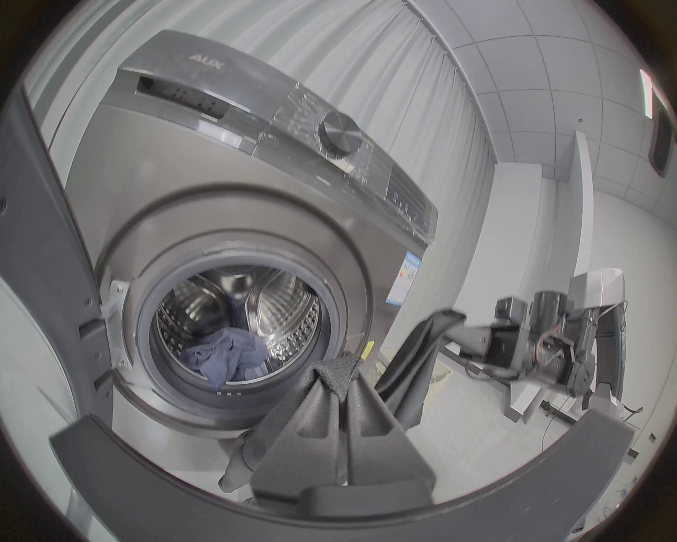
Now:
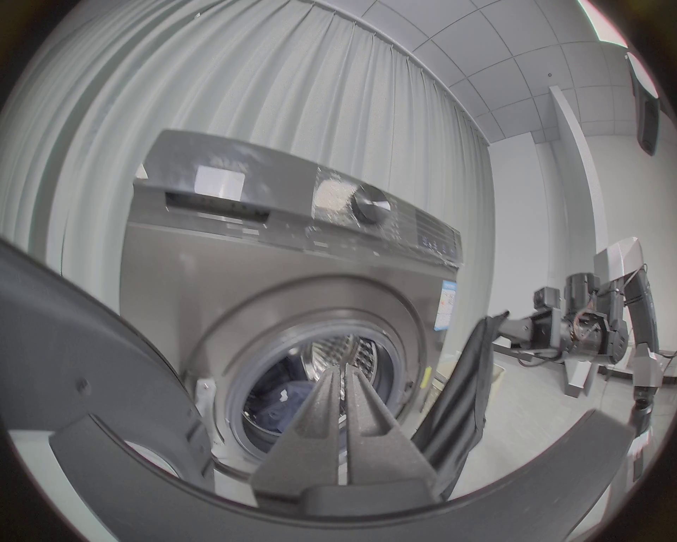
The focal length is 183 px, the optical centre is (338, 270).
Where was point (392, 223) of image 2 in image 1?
[361, 163]
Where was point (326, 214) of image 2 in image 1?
[287, 125]
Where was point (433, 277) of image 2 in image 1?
[397, 242]
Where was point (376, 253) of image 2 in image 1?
[334, 186]
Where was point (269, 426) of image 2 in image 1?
[194, 366]
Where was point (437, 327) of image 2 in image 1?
[389, 300]
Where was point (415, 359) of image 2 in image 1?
[359, 328]
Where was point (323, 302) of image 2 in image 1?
[261, 222]
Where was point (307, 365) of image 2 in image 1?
[250, 314]
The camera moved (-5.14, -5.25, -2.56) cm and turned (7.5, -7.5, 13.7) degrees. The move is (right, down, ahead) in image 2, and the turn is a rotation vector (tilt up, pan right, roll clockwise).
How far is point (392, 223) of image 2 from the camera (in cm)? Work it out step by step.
In image 1: (361, 163)
Lens distortion: too large to triangulate
Depth ≈ 26.9 cm
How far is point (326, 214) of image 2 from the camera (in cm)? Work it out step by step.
In image 1: (287, 125)
Lens distortion: too large to triangulate
Depth ≈ 21.5 cm
